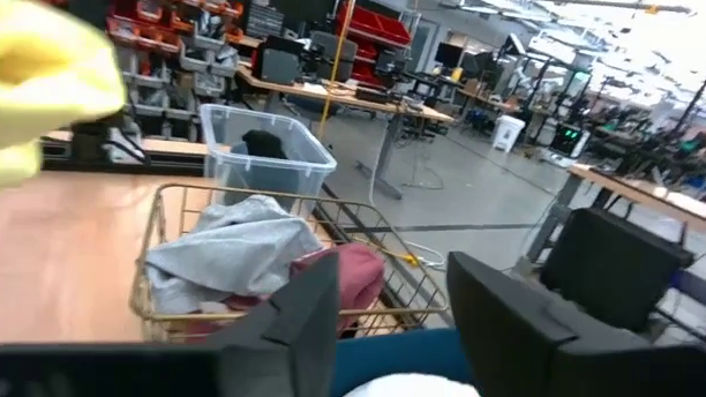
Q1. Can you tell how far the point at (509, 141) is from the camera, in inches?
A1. 216.5 inches

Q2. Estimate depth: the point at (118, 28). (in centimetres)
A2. 203.6 centimetres

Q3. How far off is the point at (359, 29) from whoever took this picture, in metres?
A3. 4.423 metres

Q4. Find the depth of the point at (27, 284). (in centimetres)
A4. 39.8 centimetres

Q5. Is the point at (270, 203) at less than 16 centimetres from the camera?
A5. no

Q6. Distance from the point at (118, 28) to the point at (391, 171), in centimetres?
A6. 260.7 centimetres

